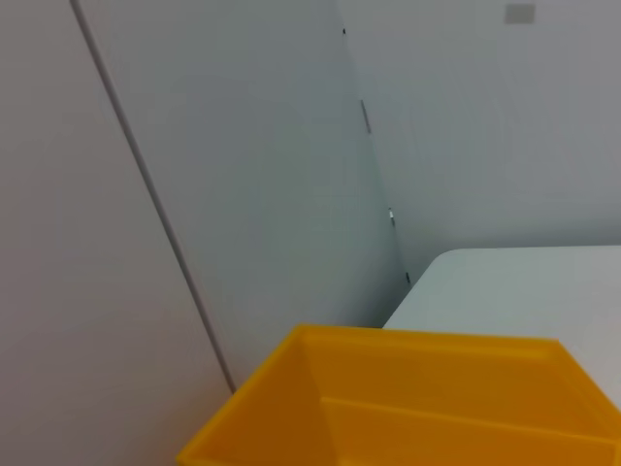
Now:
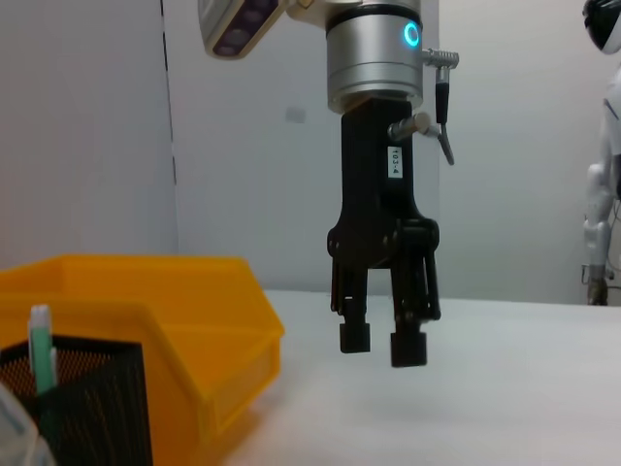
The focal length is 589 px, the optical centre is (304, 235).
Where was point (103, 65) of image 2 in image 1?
[269, 31]
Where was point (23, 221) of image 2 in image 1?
[238, 276]
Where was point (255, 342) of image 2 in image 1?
[592, 450]
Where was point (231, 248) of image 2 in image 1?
[452, 198]
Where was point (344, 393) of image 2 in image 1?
out of view
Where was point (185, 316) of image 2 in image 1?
[476, 407]
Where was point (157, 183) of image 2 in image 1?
[353, 144]
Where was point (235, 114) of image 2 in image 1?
[433, 31]
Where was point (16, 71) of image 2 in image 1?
[184, 99]
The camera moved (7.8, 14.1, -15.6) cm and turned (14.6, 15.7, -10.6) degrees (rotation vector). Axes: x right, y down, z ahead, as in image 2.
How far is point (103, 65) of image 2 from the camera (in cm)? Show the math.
Same point in image 1: (269, 31)
Lens distortion: small
Corrected for the turn = (269, 31) rotated by (-14.6, -15.7, 10.6) degrees = (132, 165)
Shift in y = 165 − 65 = 100 px
Pixels from centre = 165 − 235 = -70 px
Depth = (focal length × move down − pixels from centre × move ahead) ÷ shift = (589 × 14.1 − (-70) × (-15.6)) ÷ 100 = (8304.9 − 1092) ÷ 100 = 7212.9 ÷ 100 = 72.1 cm
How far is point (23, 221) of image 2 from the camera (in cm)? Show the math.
Same point in image 1: (238, 276)
Lens distortion: small
Corrected for the turn = (238, 276) rotated by (-14.6, -15.7, 10.6) degrees = (34, 411)
Shift in y = 411 − 221 = 190 px
Pixels from centre = 411 − 235 = 176 px
Depth = (focal length × move down − pixels from centre × move ahead) ÷ shift = (589 × 14.1 − 176 × (-15.6)) ÷ 190 = (8304.9 − (-2745.6)) ÷ 190 = 11050.5 ÷ 190 = 58.2 cm
